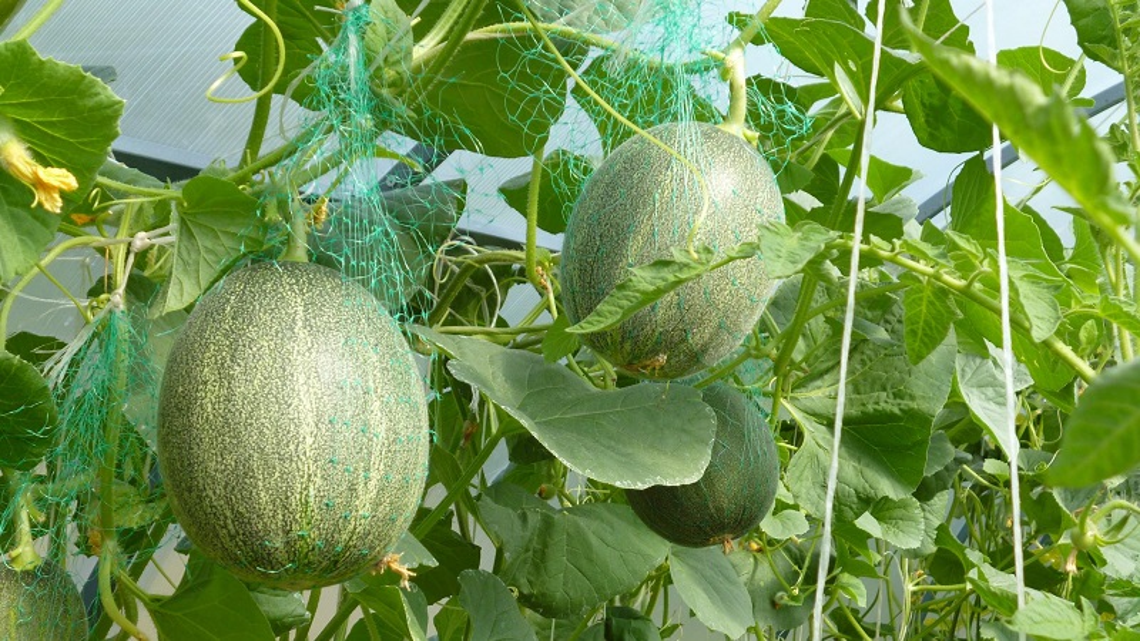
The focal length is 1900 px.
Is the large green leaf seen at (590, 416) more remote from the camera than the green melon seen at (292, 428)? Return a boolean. true
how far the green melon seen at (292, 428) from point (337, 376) 37 mm
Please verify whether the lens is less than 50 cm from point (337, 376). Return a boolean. false
